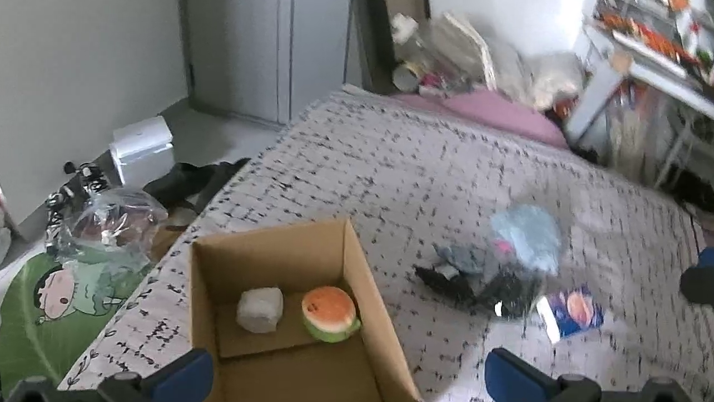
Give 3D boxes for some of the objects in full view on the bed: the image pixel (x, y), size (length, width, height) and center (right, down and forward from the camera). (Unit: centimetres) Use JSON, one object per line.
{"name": "blue and white packet", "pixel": [565, 314], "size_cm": [7.8, 4.8, 3.1], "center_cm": [23.9, 12.3, 40.4]}

